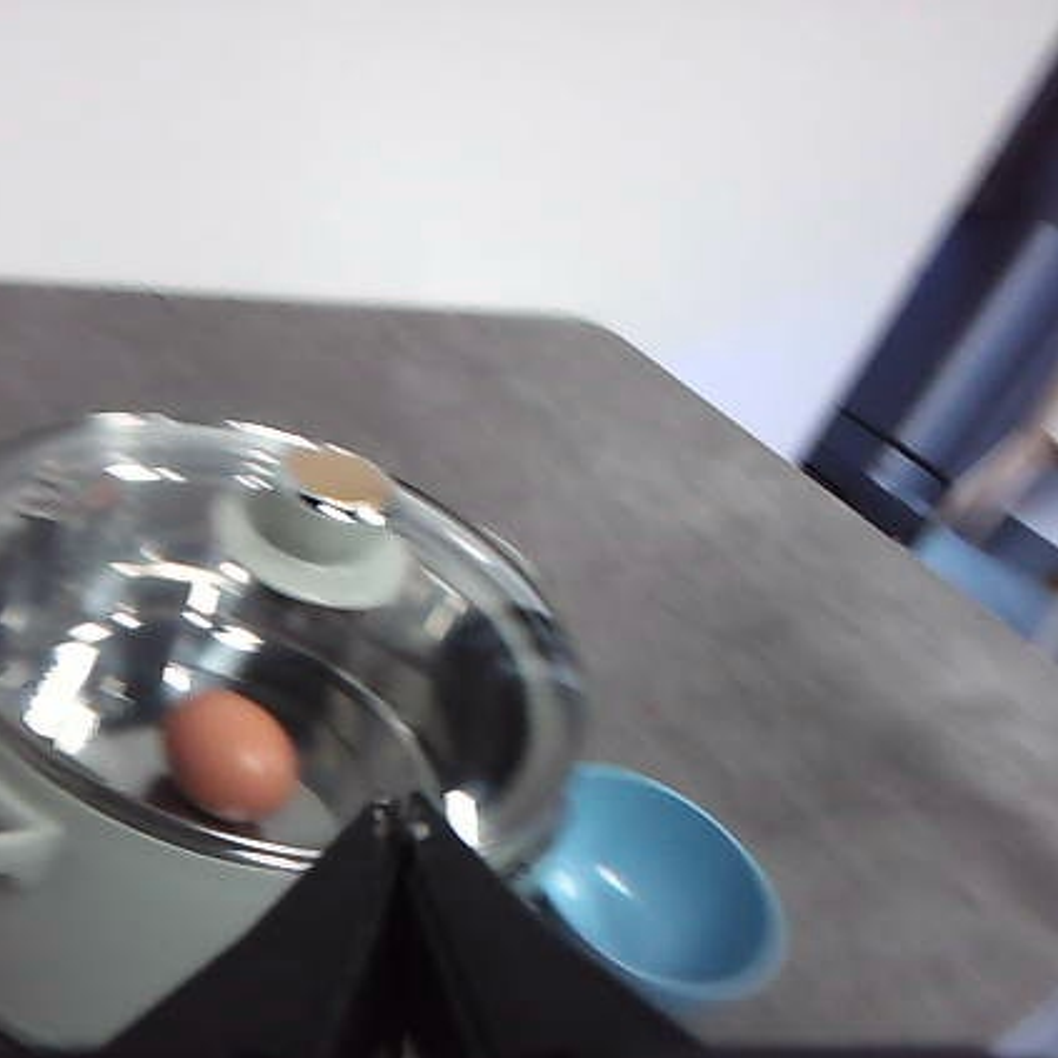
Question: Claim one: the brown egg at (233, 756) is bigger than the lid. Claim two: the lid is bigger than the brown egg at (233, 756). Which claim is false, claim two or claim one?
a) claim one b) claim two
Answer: a) claim one

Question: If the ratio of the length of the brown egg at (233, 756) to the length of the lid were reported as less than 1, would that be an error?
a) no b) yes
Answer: a) no

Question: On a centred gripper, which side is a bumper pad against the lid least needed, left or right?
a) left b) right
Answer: b) right

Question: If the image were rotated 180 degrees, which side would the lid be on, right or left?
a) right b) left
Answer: a) right

